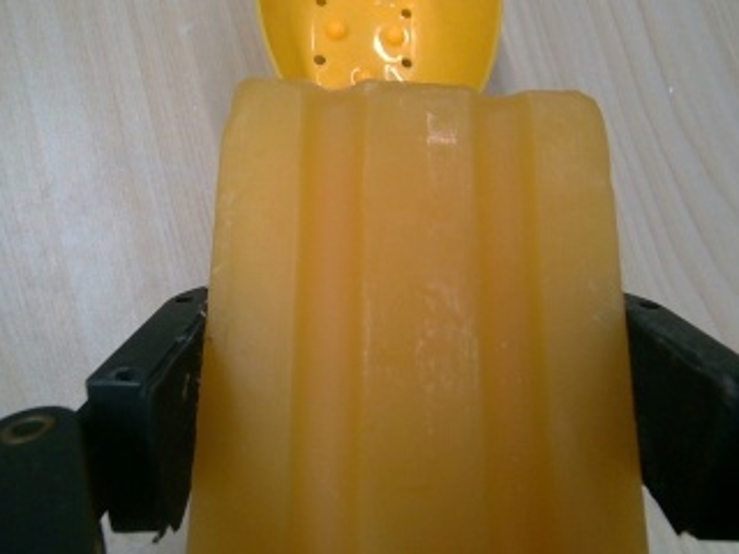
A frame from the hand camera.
How far away does the soap bar seen at <412, 335> sit from the point where this was shot (mm)? (Use n/a if it's out of view.)
Answer:
Around 76 mm
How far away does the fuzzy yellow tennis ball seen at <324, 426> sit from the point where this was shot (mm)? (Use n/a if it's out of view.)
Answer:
n/a
The spot at <620, 335> and the spot at <213, 102>: which one is nearer to the camera?
Answer:
The spot at <620, 335>
Compute the depth of the spot at <673, 132> in camera coordinates. Answer in mm.
Answer:
Around 225 mm
